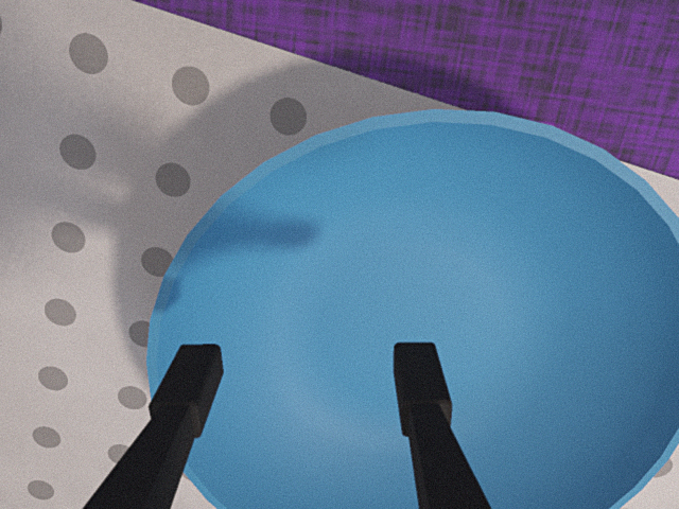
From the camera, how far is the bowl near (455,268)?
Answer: approximately 0.179 m
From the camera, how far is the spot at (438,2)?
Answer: approximately 0.152 m
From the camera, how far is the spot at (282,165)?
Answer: approximately 0.129 m
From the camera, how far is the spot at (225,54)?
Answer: approximately 0.156 m
